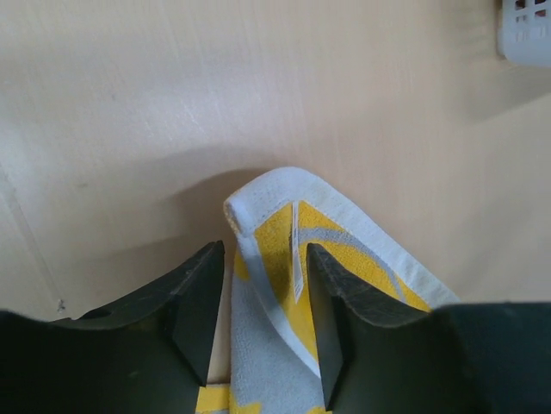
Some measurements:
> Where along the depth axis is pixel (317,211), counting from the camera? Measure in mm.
Estimated at 176 millimetres.
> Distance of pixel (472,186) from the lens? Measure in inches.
About 11.0 inches from the camera.
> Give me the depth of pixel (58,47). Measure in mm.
It's roughly 125 millimetres from the lens.
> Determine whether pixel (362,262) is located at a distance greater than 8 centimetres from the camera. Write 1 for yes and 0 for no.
1
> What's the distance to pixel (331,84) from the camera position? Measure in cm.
Looks like 19.0 centimetres.
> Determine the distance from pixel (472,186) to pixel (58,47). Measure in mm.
Approximately 291 millimetres.
